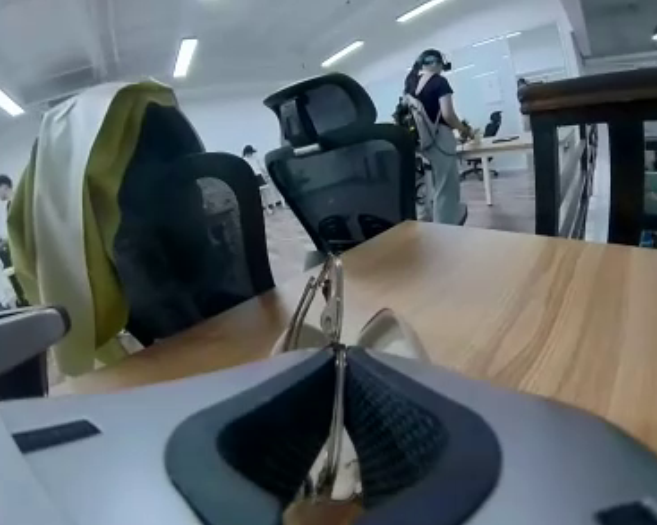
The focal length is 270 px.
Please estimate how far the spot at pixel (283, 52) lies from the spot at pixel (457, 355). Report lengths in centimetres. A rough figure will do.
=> 645 cm
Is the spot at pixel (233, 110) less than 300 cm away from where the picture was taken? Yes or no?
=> no
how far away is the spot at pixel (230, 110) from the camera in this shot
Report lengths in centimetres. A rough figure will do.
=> The camera is 453 cm from the spot at pixel (230, 110).
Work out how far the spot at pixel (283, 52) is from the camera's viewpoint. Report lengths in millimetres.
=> It's about 4707 mm away.
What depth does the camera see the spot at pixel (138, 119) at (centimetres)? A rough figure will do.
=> That's 34 cm.
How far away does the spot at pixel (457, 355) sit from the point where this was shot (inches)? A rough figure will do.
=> I'd say 10 in.
